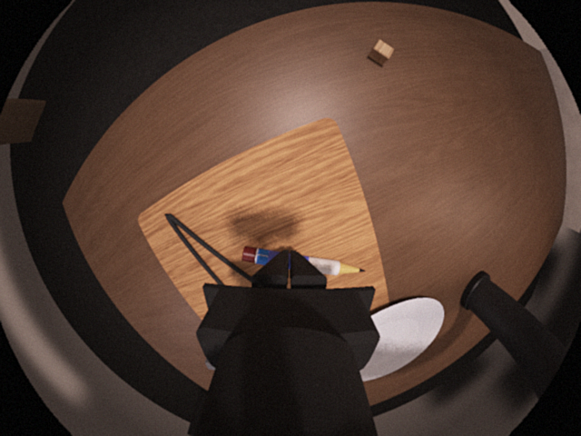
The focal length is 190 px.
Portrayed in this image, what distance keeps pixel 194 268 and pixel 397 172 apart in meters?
0.275

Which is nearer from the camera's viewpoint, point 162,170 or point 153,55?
point 162,170

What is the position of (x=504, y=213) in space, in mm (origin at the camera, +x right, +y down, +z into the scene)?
(435, -10, 212)

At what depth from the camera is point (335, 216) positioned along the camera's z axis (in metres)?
0.206

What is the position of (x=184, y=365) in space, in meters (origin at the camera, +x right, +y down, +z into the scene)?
(-0.238, 0.333, 0.294)

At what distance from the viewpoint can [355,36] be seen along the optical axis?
0.480 feet

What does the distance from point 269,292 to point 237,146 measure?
14.9cm

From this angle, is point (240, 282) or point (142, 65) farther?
point (142, 65)

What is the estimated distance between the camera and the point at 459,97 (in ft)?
0.529

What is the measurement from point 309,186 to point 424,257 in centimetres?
19.8

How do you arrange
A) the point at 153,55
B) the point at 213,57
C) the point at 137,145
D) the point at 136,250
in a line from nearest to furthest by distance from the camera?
the point at 213,57 → the point at 137,145 → the point at 136,250 → the point at 153,55

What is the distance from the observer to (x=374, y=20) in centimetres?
13.5

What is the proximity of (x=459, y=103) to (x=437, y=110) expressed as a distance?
62 millimetres

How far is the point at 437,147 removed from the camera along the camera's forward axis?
7.26 inches

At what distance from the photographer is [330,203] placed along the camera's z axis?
20.2 centimetres

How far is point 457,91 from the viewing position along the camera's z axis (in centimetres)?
15.9

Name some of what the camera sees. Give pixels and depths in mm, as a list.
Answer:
- plate [403,334]: 267 mm
- marker [319,262]: 205 mm
- block [380,52]: 136 mm

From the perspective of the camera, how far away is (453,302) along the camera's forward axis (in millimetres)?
262
